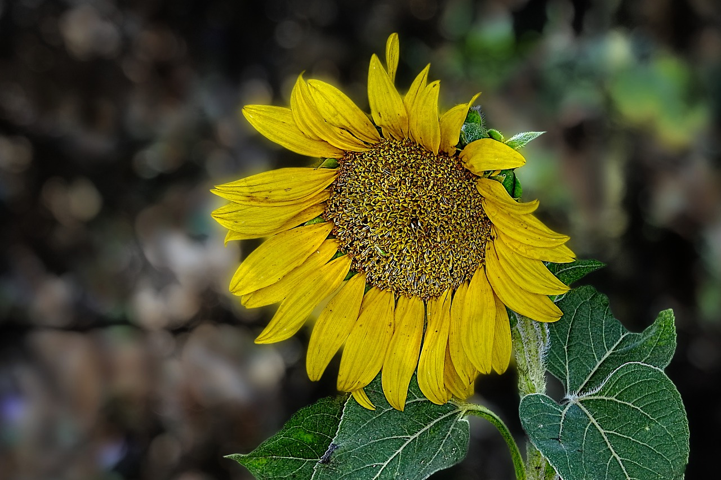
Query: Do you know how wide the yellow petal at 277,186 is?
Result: 15 mm
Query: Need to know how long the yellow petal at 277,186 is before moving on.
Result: 55 mm
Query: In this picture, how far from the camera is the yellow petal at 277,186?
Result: 435 mm
